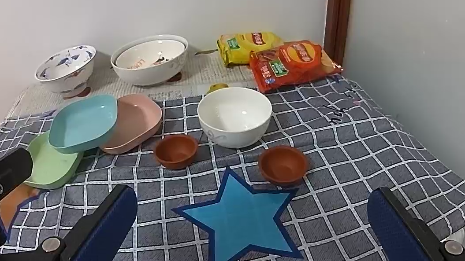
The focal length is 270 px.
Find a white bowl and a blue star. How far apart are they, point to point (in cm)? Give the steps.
White bowl: at (234, 115), depth ≈ 48.9 cm
Blue star: at (242, 219), depth ≈ 33.9 cm
Offset in the image plane ≈ 13.6 cm
Depth offset = 48.9 - 33.9 = 15.0 cm
Distance = √(offset in the image plane² + depth offset²) = √(13.6² + 15.0²) = 20.2 cm
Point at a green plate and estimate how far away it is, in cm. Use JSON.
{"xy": [53, 159], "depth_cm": 40.5}
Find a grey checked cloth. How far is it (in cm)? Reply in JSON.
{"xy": [358, 162], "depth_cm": 41.4}
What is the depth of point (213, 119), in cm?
46.6
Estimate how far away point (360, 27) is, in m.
0.706
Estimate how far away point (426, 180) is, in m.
0.371
